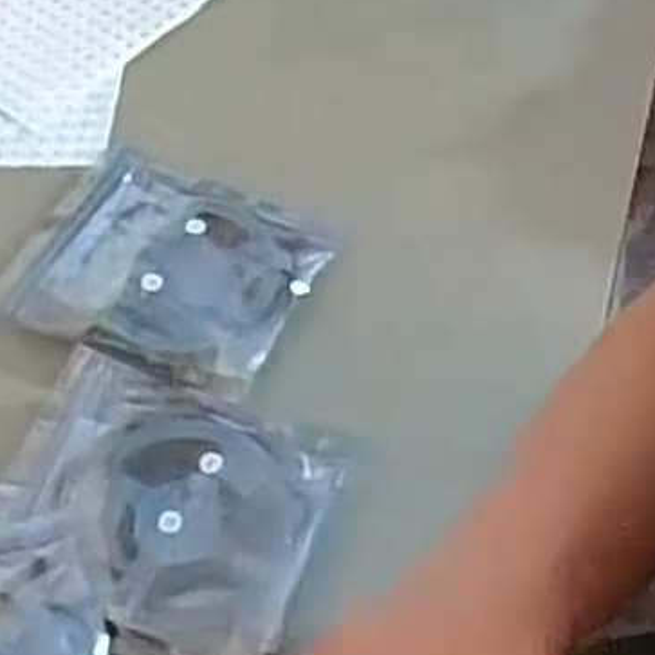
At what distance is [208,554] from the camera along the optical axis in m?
0.574

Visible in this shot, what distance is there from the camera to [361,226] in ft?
2.257

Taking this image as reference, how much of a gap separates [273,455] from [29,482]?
0.384 feet

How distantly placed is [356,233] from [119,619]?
0.240 metres

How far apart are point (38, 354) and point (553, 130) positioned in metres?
0.549

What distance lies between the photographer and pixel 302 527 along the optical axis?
57.6 centimetres

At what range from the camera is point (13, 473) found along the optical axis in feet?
2.031

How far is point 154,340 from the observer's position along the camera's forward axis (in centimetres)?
64.0

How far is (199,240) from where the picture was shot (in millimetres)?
675

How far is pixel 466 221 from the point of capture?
2.316ft

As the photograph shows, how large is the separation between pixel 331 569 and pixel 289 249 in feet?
0.590

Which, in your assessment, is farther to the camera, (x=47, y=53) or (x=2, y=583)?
(x=47, y=53)

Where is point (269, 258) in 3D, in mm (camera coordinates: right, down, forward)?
(-30, -37, 665)

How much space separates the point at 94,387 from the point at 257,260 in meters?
0.108

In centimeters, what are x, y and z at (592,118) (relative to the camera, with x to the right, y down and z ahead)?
(22.3, -17.5, 103.6)

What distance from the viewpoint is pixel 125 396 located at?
616 millimetres

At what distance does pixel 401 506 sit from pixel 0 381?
21.7 centimetres

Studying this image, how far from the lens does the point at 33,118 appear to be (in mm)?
746

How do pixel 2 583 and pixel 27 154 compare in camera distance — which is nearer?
pixel 2 583

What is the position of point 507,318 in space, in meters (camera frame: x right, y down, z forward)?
(0.102, -0.006, 0.710)
